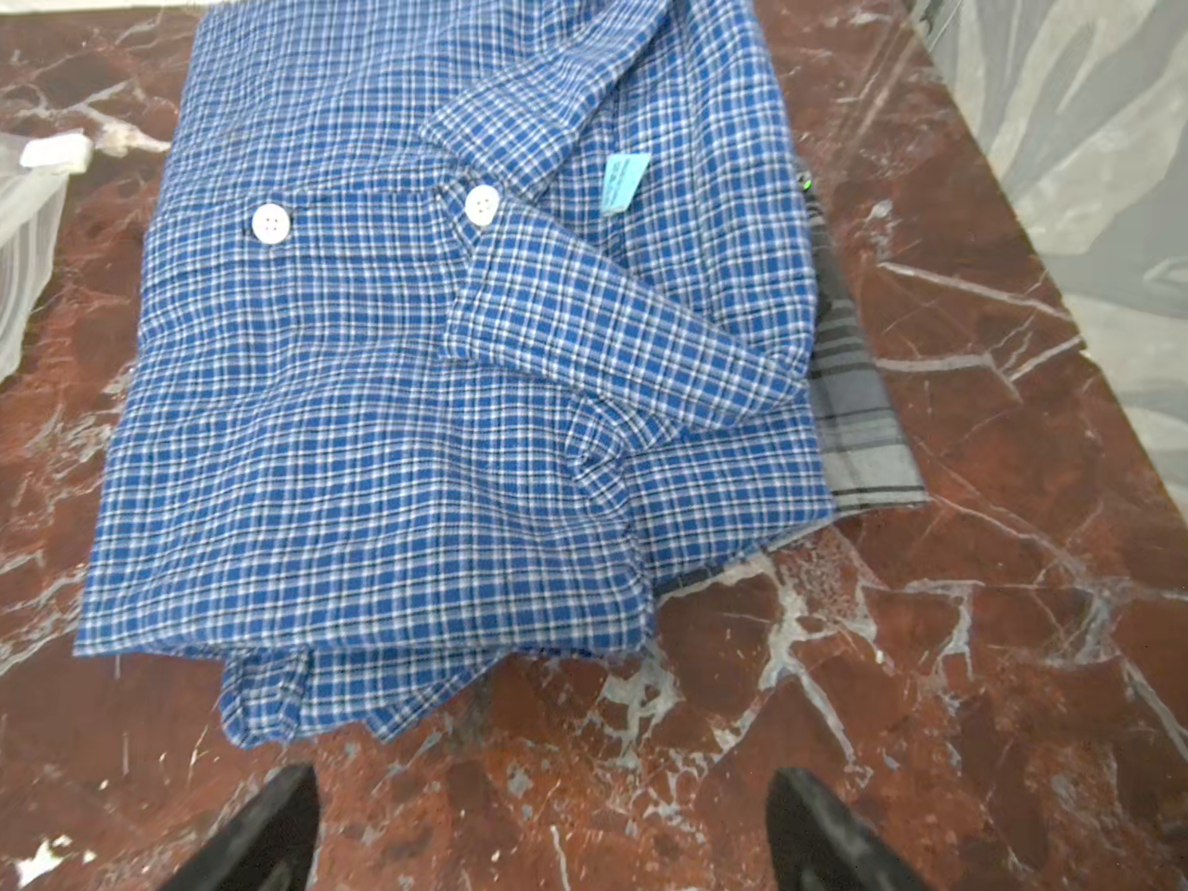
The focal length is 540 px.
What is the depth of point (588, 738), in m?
0.176
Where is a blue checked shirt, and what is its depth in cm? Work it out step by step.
Location: (452, 427)
Edges: (136, 372), (804, 372)
Size in the image = 804 - 136 = 668 px
True size ~ 23.0 cm
Distance from the camera = focal length * true size / size in the image = 540 * 23.0 / 668 = 18.6 cm
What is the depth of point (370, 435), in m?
0.164
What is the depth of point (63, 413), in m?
0.214
